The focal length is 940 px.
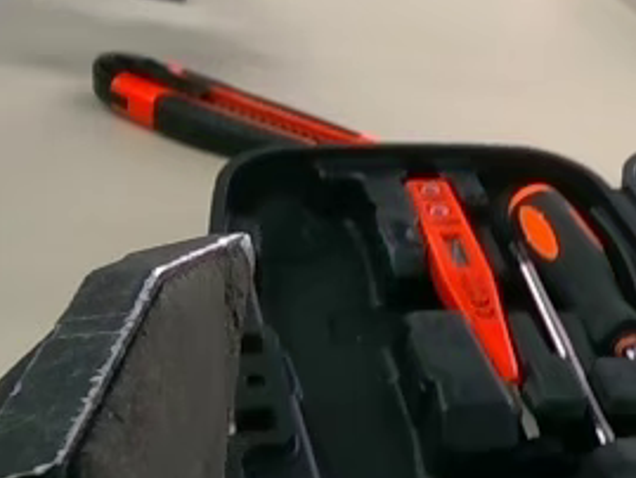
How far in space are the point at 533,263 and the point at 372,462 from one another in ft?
0.330

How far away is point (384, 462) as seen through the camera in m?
0.237

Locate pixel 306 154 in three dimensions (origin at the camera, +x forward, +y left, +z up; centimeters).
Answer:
(33.6, 0.3, 3.0)

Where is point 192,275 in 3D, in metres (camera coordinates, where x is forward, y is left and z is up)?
(0.085, 0.011, -0.003)

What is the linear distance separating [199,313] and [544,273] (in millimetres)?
230

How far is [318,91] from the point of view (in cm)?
43.5

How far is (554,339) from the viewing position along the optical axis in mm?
269

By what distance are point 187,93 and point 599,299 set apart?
19.2 centimetres

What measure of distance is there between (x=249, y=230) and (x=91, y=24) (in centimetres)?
20.1

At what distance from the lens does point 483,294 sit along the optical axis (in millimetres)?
283

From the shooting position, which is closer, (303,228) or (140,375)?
(140,375)

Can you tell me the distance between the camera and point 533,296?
28.5 cm

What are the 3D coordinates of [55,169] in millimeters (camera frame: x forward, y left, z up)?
(372, 97, 26)

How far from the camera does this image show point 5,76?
16.72 inches

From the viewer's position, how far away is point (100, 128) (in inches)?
15.68

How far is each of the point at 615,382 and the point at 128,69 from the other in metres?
0.245

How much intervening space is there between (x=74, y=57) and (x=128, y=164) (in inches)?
3.60

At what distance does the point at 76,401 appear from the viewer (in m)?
0.065

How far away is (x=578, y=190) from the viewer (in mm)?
341

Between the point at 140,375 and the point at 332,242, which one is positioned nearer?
the point at 140,375
